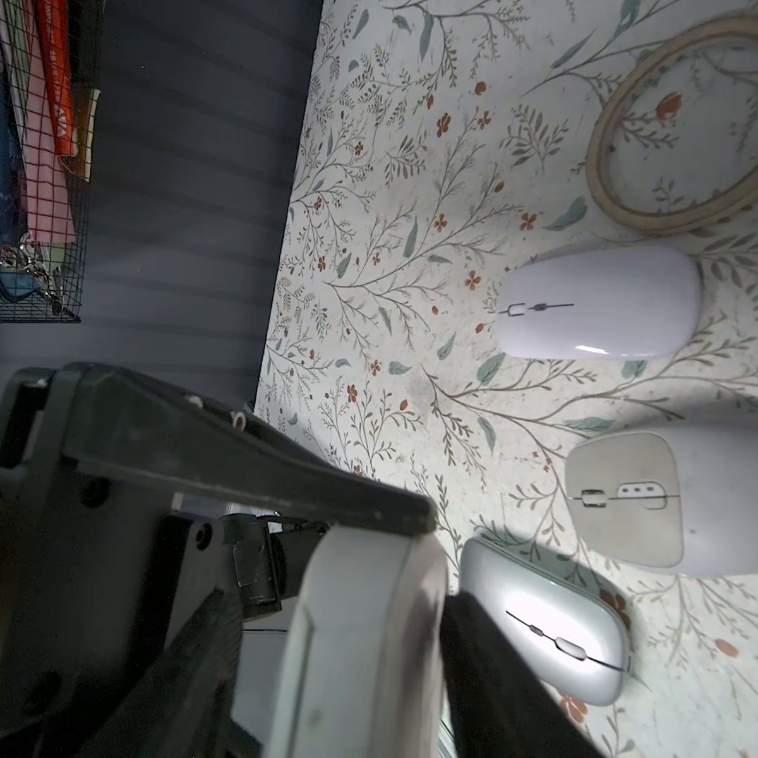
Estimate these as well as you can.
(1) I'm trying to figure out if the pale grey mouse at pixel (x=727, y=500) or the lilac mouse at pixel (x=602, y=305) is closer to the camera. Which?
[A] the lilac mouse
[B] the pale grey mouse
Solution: B
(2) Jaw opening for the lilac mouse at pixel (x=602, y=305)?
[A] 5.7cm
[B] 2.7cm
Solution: A
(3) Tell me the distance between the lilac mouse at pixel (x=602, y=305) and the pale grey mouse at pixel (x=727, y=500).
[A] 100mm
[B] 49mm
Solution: A
